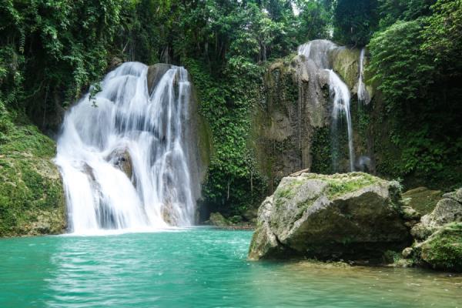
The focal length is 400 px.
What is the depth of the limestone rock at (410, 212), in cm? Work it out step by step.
Edge pixels: (402, 213), (420, 213)
Physical span ≈ 29.5 cm
Span in the image = 420 - 402 = 18 px
Distance from the camera = focal length · physical span / span in the image = 400 · 29.5 / 18 = 655.6 cm
